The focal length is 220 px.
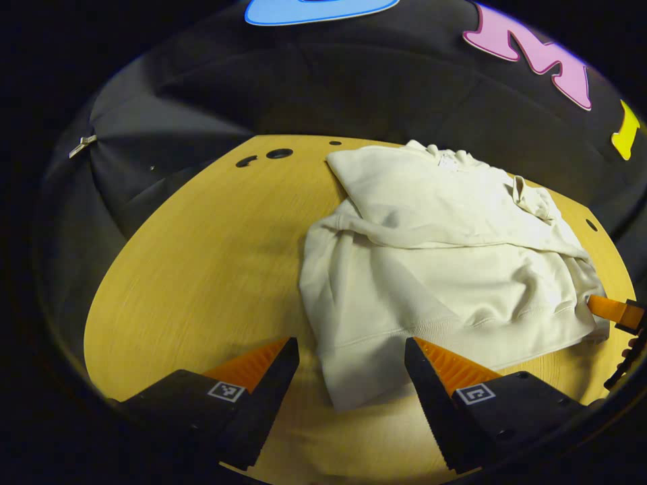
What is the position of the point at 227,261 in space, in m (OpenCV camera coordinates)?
(-0.102, 0.021, 0.211)

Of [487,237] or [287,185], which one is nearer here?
[487,237]

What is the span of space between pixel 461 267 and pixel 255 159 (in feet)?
1.338

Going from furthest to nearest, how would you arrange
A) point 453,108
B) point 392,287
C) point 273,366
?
point 453,108, point 392,287, point 273,366

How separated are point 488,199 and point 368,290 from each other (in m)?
0.270

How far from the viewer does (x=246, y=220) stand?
255 millimetres

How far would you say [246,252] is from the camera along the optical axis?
21.7 centimetres

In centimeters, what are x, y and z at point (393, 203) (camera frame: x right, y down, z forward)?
(8.1, -5.2, 23.9)

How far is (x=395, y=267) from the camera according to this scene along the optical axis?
0.183m

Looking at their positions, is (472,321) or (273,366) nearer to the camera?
(273,366)

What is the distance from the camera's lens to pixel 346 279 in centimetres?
17.8

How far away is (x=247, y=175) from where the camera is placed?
340 millimetres

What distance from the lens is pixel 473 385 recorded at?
52 millimetres

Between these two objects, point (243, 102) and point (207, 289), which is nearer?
point (207, 289)

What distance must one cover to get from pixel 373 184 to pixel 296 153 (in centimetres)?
21.5

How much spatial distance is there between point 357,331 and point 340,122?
0.474 meters

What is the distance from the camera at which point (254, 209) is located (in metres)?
0.269

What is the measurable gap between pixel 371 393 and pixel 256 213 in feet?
0.812

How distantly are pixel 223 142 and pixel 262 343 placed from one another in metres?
0.586

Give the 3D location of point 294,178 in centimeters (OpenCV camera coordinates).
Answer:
(-4.7, -11.2, 32.3)

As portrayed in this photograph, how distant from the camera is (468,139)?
350 millimetres

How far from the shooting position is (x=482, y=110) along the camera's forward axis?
0.263 meters

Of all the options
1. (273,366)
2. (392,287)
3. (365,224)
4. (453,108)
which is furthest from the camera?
(453,108)
